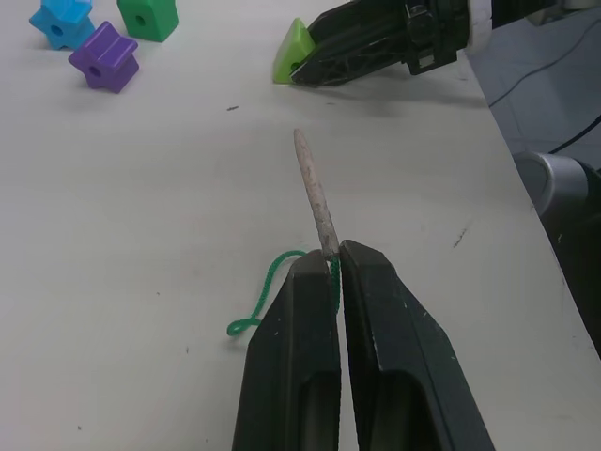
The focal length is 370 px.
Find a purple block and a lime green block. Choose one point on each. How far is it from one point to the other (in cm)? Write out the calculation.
Purple block: pixel (107, 63), depth ≈ 22.0 cm
Lime green block: pixel (297, 46), depth ≈ 22.5 cm
Difference across the image ≈ 11.4 cm
Depth difference = 22.5 - 22.0 = 0.5 cm
Distance = sqrt(difference across the image^2 + depth difference^2) = sqrt(11.4^2 + 0.5^2) = 11.4 cm
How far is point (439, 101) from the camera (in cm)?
23.8
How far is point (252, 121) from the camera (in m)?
0.224
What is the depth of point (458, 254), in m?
0.176
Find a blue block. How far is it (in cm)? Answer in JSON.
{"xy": [61, 19], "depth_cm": 24.4}
